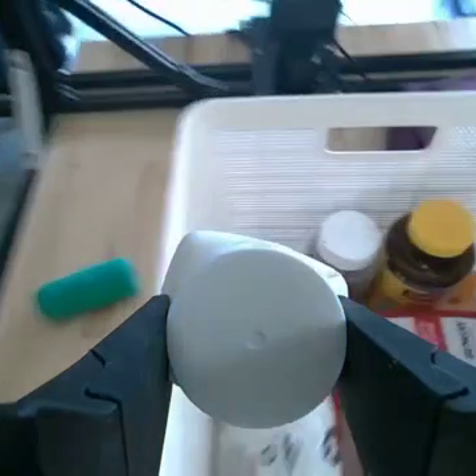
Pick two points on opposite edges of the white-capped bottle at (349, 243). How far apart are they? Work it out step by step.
Actual size: about 6.3 cm
Edges: (326, 218), (375, 271)
Apparent size = sqrt((375 - 326)^2 + (271 - 218)^2) = 72 px
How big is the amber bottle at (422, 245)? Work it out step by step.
Actual size: about 8.4 cm
Edges: (422, 204), (422, 304)
Apparent size = 304 - 204 = 100 px
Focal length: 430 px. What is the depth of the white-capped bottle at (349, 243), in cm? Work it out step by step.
Depth = focal length * actual size / apparent size = 430 * 6.3 / 72 = 37.6 cm
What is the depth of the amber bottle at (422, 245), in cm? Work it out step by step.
Depth = focal length * actual size / apparent size = 430 * 8.4 / 100 = 36.1 cm
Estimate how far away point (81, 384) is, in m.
0.064
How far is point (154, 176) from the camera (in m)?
0.573
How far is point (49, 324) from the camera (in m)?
0.465
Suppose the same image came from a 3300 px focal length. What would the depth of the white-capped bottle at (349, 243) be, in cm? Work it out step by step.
Depth = focal length * actual size / apparent size = 3300 * 6.3 / 72 = 288.8 cm
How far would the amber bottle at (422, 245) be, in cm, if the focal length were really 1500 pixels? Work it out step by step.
Depth = focal length * actual size / apparent size = 1500 * 8.4 / 100 = 126.0 cm
